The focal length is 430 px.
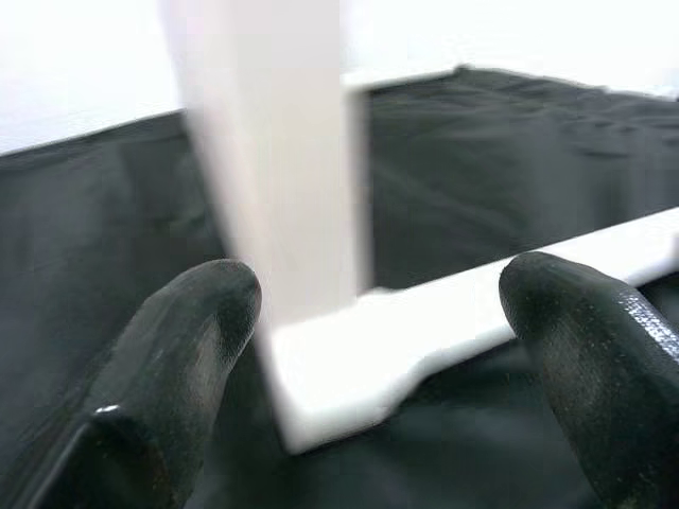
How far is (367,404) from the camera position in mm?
158

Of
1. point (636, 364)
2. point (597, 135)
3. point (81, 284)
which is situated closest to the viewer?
point (636, 364)

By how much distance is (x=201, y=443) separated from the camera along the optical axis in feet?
0.234

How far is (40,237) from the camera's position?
1.043 ft

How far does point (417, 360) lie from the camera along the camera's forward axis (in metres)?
0.169

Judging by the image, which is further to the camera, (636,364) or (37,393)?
(37,393)

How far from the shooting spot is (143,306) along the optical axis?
7.3 cm

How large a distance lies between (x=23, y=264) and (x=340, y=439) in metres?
0.257

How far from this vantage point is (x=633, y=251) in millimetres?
215

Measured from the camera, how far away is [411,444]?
15.1 cm

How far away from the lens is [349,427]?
0.155 m

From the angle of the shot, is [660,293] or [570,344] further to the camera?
[660,293]

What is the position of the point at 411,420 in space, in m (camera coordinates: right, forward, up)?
(0.025, 0.158, -0.062)

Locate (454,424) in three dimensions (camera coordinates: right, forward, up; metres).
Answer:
(0.041, 0.155, -0.062)

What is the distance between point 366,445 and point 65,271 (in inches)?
9.00

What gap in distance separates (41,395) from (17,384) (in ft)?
0.057

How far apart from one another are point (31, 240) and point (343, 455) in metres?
0.296

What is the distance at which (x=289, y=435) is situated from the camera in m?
0.155

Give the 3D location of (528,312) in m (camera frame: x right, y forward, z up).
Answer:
(0.039, 0.091, -0.013)

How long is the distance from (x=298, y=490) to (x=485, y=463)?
0.063m

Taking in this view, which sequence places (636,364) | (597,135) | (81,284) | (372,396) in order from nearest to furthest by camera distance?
1. (636,364)
2. (372,396)
3. (81,284)
4. (597,135)

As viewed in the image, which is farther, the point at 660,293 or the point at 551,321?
the point at 660,293
